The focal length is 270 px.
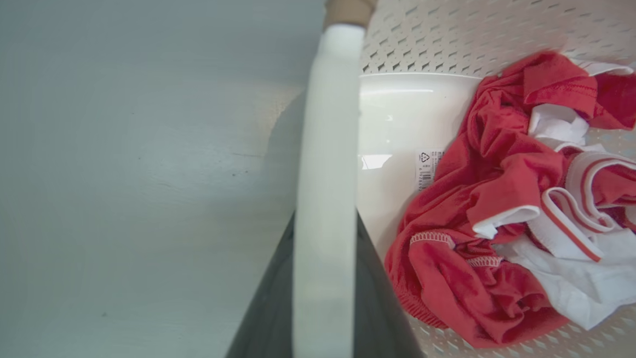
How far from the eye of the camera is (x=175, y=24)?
174 mm

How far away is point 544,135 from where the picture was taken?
0.20 m

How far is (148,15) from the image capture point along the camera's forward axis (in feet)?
0.56

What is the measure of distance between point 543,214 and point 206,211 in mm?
224

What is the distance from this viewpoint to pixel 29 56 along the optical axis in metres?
0.15

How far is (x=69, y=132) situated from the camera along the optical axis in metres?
0.17

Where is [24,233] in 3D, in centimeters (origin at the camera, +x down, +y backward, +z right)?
(3.5, -16.5, -19.2)

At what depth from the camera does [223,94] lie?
0.603 feet

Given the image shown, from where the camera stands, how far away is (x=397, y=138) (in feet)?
0.70

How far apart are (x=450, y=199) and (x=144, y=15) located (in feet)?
0.78

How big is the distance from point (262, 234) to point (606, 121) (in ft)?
0.92

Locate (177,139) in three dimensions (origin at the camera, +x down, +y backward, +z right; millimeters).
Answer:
(-26, -180, -94)

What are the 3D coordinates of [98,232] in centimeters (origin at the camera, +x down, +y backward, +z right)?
(3.6, -17.4, -14.7)

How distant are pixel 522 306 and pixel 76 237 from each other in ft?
1.02

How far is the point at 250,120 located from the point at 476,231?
171 mm

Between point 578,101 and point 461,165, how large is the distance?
0.10 meters

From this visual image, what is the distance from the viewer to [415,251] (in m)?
0.18

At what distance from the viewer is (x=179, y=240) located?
0.612 feet
